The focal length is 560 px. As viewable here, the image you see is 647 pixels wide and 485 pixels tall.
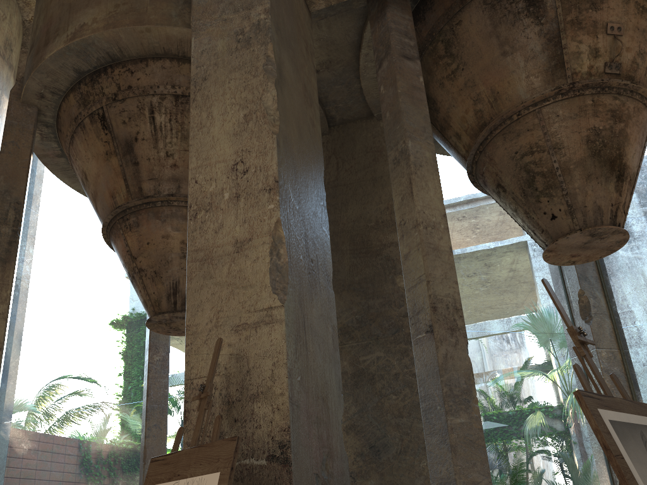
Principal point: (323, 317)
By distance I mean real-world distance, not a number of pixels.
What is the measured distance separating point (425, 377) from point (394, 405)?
2.22m

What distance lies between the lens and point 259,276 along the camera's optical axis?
10.5ft

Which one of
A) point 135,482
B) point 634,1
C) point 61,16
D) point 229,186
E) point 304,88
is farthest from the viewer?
point 135,482

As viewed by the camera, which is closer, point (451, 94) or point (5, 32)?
point (451, 94)

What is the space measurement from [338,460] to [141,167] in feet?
14.9

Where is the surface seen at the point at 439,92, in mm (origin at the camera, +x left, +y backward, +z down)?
(-1288, -6170, -2502)

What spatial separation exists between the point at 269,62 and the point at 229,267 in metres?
1.52

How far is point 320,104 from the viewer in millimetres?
7290

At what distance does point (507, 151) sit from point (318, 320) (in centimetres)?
327

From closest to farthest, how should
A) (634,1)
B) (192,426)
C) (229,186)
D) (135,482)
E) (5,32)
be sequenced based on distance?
(192,426) → (229,186) → (634,1) → (5,32) → (135,482)

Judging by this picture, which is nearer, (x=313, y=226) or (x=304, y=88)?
(x=313, y=226)

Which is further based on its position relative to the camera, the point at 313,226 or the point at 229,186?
the point at 313,226

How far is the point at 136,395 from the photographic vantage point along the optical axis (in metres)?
41.0

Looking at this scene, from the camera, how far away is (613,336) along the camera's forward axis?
25.6ft

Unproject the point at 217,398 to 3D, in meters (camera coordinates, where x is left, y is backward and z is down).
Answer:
(0.58, -3.04, 0.44)

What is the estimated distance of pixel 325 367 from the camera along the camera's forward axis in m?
3.65

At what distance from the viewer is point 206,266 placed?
11.0 feet

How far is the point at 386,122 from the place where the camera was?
5217mm

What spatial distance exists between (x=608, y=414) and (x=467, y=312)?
46420 millimetres

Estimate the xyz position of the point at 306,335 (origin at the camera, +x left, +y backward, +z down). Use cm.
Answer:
(10, -340, 11)

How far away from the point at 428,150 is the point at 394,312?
222cm

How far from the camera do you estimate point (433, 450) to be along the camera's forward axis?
162 inches

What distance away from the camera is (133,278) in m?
6.86
